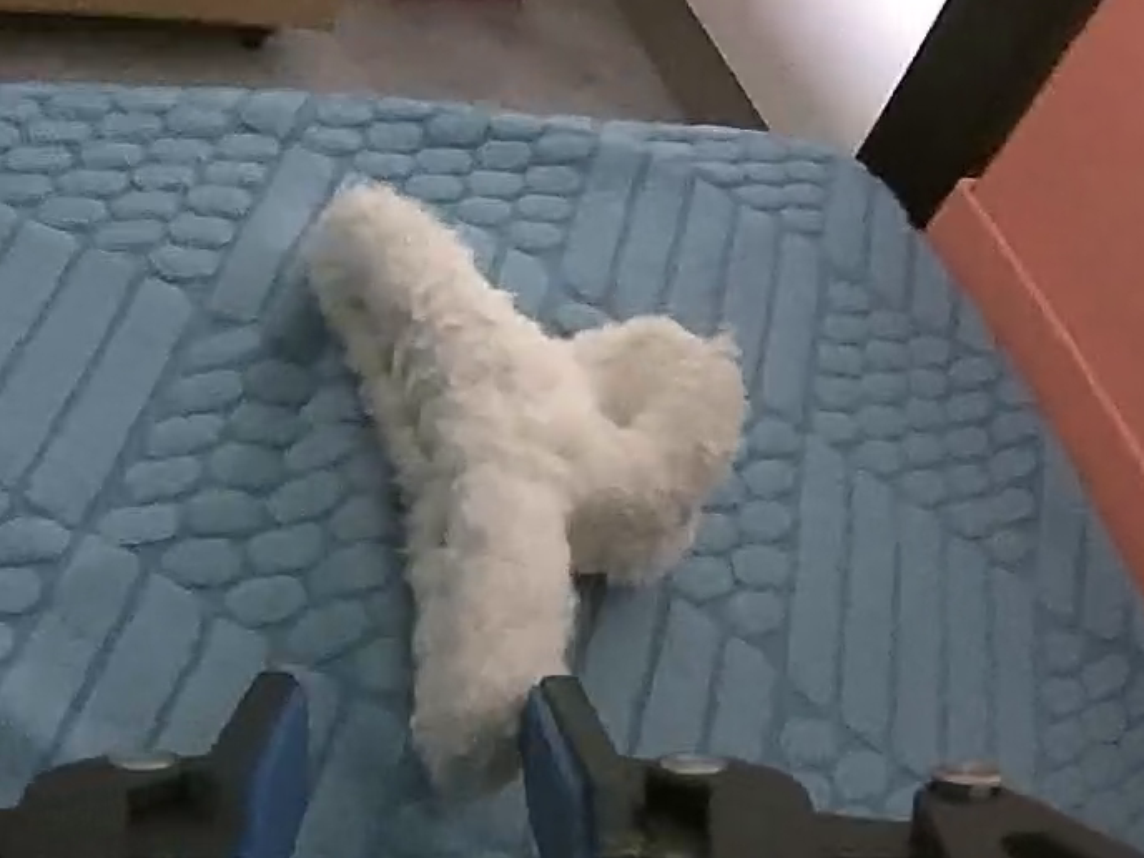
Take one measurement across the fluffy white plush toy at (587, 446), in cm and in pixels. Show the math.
Real size ≈ 6.3 cm
Edges: (401, 489), (742, 411)
Size in pixels = √((742 - 401)² + (489 - 411)²) = 350 px
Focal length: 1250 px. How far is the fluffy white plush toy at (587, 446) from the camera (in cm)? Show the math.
Depth = focal length × real size / size in pixels = 1250 × 6.3 / 350 = 22.5 cm
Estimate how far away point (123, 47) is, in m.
0.976
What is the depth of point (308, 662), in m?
0.211
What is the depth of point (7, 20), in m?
0.946
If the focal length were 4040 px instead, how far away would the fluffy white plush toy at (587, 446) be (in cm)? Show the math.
Depth = focal length × real size / size in pixels = 4040 × 6.3 / 350 = 72.7 cm
